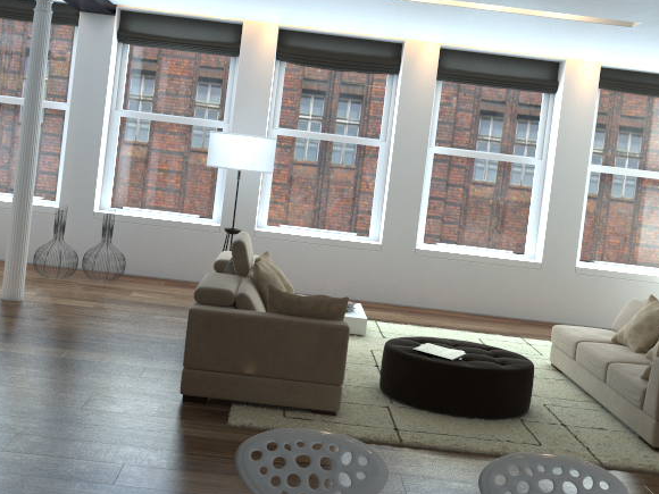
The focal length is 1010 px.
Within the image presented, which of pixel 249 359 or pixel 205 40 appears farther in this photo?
pixel 205 40

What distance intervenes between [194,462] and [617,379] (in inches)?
131

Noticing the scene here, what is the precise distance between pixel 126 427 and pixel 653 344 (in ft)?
14.2

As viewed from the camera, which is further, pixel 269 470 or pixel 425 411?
pixel 425 411

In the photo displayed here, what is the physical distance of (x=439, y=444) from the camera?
597 cm

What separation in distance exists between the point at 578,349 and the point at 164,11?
5993 millimetres

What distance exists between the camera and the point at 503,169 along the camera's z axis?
1179cm

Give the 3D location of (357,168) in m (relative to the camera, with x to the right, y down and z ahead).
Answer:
(0.32, -0.92, 11.73)

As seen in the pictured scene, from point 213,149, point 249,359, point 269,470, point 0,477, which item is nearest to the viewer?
point 269,470

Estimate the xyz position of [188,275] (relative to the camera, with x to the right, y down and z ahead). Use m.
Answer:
(-1.60, 0.32, 11.44)

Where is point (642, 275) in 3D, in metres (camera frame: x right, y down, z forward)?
(3.58, 0.32, 11.63)

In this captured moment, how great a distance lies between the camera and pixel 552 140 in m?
11.6

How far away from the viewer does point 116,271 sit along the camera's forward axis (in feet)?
37.4

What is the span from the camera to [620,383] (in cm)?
704

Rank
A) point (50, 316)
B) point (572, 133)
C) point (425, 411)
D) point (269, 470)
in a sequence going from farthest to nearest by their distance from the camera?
point (572, 133) → point (50, 316) → point (425, 411) → point (269, 470)

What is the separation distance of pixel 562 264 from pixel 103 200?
5.33 meters

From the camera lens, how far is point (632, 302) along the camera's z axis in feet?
29.0

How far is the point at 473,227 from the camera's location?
11.8 metres

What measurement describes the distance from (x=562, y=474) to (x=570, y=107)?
29.5ft

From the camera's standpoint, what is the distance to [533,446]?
20.3 feet

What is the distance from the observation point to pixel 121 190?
11654mm

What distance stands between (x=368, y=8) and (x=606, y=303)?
4713 mm

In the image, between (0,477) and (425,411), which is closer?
(0,477)
